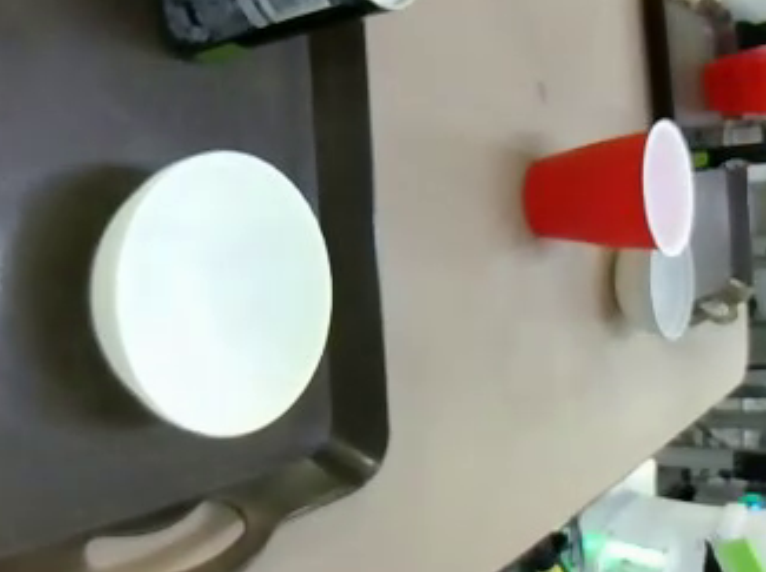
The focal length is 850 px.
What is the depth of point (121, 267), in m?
0.30
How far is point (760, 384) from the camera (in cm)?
284.0
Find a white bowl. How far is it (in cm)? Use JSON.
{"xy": [213, 267], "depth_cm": 34.0}
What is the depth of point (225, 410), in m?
0.34
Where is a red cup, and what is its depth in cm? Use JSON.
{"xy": [616, 194], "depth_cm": 59.7}
